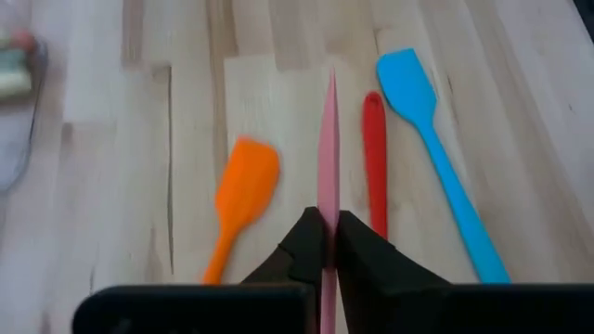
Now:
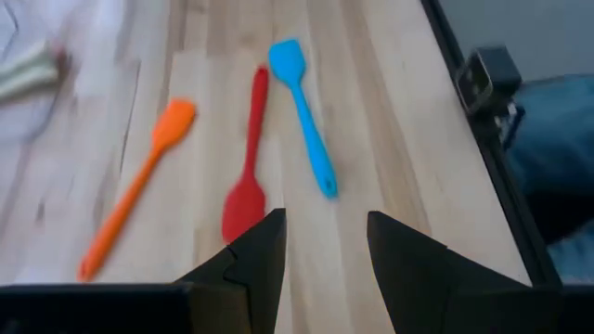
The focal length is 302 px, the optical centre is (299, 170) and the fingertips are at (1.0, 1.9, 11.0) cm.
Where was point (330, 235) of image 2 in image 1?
out of view
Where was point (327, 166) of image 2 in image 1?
[498, 268]
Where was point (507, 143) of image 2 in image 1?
out of view
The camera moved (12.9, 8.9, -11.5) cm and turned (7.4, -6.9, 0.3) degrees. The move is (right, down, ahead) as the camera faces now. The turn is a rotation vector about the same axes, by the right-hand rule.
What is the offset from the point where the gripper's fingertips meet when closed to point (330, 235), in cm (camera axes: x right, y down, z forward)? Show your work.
In image 1: out of view, so can't triangulate
Depth by eye ≈ 26.6 cm
Right of the camera = (x - centre x) × depth / focal length = (330 - 299) × 26.6 / 302 = 2.7 cm
Down from the camera = (y - centre y) × depth / focal length = (235 - 170) × 26.6 / 302 = 5.7 cm
From the fingertips = (right, down, depth) - fingertips = (2.7, 5.7, 26.6) - (1.0, 1.9, 11.0) = (1.7, 3.8, 15.6) cm
If I closed now, would that point be between the fingertips? no
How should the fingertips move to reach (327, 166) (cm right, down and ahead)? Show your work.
In image 1: (498, 268)
Lens distortion: small
With the camera's turn undone = (498, 268) rotated by (-7.4, 6.9, -0.3) degrees = (569, 324)
Shift in x = 569 - 327 = 242 px
Pixels from centre = 569 - 299 = 270 px
Depth = (focal length × move right - pixels from centre × move ahead) / shift = (302 × 12.9 - 270 × (-11.5)) / 242 = (3895.8 - (-3105)) / 242 = 7000.8 / 242 = 28.9 cm
Right of the camera = (x - centre x) × depth / focal length = (327 - 299) × 28.9 / 302 = 2.7 cm
Down from the camera = (y - centre y) × depth / focal length = (166 - 170) × 28.9 / 302 = -0.4 cm
From the fingertips = (right, down, depth) - fingertips = (2.7, -0.4, 28.9) - (1.0, 1.9, 11.0) = (1.7, -2.3, 17.9) cm
If I closed now, would that point be between the fingertips? no
